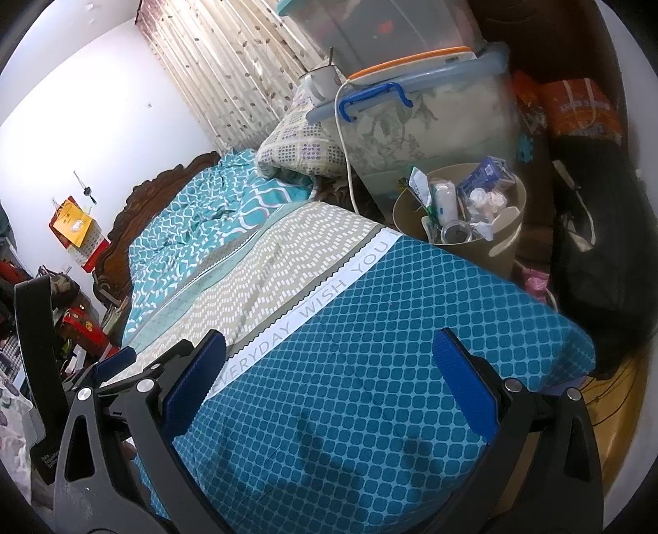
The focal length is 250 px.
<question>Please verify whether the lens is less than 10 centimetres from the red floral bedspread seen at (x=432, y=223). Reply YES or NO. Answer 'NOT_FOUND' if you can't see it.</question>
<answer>NOT_FOUND</answer>
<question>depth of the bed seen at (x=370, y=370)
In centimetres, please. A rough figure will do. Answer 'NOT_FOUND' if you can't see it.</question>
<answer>21</answer>
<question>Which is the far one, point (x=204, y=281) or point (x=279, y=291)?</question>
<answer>point (x=204, y=281)</answer>
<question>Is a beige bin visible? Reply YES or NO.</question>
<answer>YES</answer>
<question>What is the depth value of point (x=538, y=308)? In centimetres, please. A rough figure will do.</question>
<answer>16</answer>
